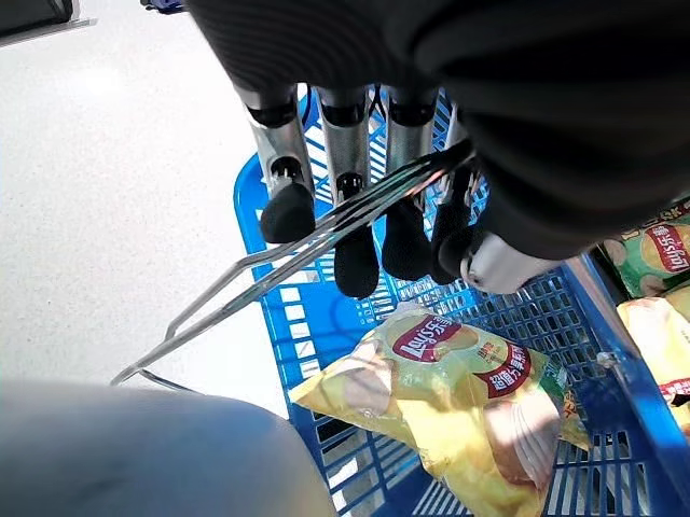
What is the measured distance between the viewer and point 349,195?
141 mm

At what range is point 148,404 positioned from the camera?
13.7cm

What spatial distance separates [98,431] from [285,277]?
3.13 inches

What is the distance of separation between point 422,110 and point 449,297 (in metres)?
0.312

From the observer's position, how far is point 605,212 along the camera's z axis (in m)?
0.062

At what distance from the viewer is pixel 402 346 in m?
0.278

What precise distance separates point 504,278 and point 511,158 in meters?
0.043

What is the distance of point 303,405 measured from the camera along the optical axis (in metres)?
0.278

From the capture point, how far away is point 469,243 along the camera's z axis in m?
0.101

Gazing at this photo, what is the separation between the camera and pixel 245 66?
7.6cm

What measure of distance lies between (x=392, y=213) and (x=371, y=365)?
0.555ft

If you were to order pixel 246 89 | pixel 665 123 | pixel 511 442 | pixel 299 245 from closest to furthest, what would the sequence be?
pixel 665 123, pixel 246 89, pixel 299 245, pixel 511 442

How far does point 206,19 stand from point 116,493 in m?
0.126

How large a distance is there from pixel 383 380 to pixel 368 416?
2.8 centimetres

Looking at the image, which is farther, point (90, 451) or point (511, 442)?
point (511, 442)

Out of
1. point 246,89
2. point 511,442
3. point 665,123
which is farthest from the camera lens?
point 511,442

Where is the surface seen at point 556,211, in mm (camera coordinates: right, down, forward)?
(39, -13, 65)

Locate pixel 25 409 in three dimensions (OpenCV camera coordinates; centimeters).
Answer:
(-10.8, 4.4, 11.1)

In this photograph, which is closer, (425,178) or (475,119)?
(475,119)

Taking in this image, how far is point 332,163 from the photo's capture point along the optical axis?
0.132 metres

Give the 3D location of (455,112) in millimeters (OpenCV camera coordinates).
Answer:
(36, -59, 120)

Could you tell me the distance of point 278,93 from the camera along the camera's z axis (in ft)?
0.318

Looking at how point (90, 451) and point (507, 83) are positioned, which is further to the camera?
point (90, 451)
